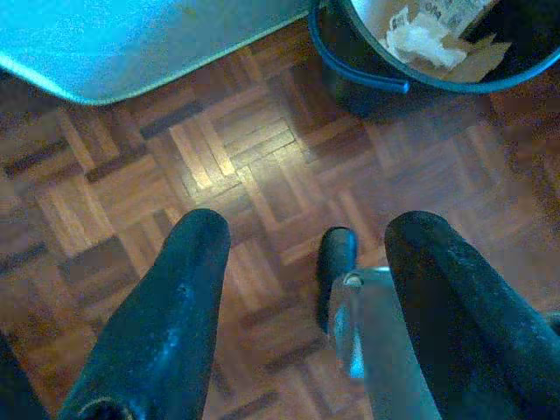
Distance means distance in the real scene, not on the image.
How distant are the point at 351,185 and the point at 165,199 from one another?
1.105 ft

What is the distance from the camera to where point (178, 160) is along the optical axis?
644 millimetres

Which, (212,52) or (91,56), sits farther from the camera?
(212,52)

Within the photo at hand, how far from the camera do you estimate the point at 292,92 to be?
0.642 metres

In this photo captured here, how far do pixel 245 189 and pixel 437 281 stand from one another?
0.585 metres

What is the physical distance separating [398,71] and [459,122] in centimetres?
33.0

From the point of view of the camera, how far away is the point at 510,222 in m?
0.649

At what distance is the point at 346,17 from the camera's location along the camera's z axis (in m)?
0.376

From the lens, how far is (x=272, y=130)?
644mm

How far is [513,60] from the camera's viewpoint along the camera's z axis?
45.1cm

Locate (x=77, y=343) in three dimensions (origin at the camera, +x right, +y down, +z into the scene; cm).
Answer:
(-37.6, 24.6, 64.8)

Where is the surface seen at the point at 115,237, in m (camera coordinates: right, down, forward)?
(-0.305, 0.052, 0.646)

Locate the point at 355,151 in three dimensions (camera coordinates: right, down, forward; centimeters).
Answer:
(13.1, -10.3, 64.5)

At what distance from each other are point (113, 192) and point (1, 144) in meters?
0.216

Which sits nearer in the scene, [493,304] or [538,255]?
[493,304]

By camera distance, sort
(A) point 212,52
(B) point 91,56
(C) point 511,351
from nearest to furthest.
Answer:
(C) point 511,351
(B) point 91,56
(A) point 212,52

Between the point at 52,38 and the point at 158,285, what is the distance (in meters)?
0.459

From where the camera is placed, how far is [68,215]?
0.644 meters

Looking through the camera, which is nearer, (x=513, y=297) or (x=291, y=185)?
(x=513, y=297)

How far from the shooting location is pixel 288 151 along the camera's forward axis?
0.646 metres

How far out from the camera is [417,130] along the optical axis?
0.643 m

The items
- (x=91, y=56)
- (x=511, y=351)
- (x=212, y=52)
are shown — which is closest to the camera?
(x=511, y=351)

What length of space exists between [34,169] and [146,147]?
20.8 centimetres
